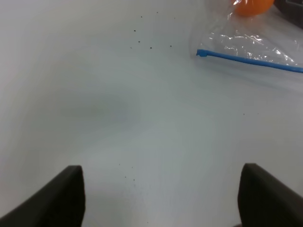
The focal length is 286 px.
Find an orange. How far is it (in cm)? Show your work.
Position in the image: (253, 7)
Endpoints: (235, 8), (269, 8)
Span in the image = 269 - 235 = 34 px
Actual span ~ 6.0 cm
Distance = focal length * actual span / span in the image = 286 * 6.0 / 34 = 50.5 cm
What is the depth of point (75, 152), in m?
0.379
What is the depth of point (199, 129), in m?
0.410
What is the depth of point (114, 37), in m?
0.484
